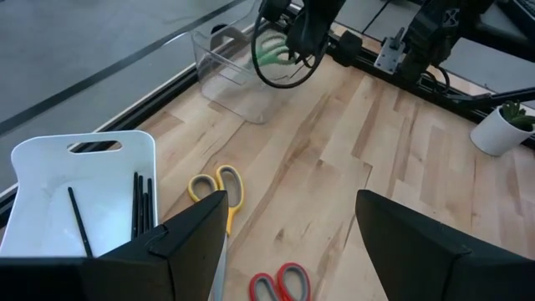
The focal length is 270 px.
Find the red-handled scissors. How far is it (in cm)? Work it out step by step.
Location: (296, 267)
Opposite edges: (250, 281), (308, 281)
Size in the image = 308 − 250 = 58 px
Actual size ≈ 7.1 cm
Distance = focal length × actual size ÷ size in the image = 270 × 7.1 ÷ 58 = 33.1 cm
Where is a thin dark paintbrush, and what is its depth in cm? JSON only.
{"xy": [69, 189], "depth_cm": 34.0}
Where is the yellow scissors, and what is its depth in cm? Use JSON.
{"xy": [218, 184], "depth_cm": 38.4}
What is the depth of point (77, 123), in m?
1.446
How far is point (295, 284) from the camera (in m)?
0.326
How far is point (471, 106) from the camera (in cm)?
59.7
